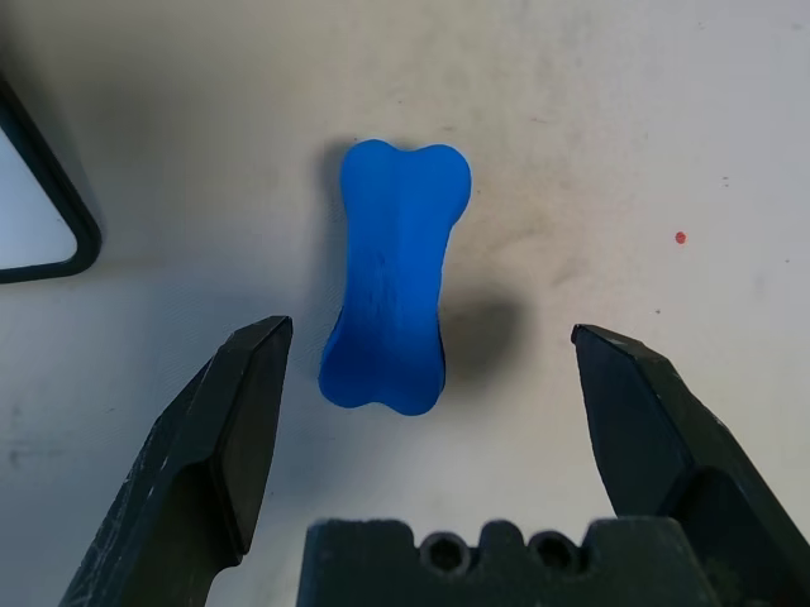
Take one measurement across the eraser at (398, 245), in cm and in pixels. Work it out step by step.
Actual span ≈ 6.5 cm
Edge pixels: (382, 403), (409, 149)
Span in pixels = √((409 − 382)² + (403 − 149)²) = 255 px
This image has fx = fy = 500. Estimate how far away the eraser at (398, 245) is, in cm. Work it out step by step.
Depth = focal length × actual span / span in pixels = 500 × 6.5 / 255 = 12.7 cm
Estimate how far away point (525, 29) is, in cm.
13.6
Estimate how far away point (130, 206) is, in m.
0.139
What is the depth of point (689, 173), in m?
0.139
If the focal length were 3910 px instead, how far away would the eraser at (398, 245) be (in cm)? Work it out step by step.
Depth = focal length × actual span / span in pixels = 3910 × 6.5 / 255 = 99.7 cm
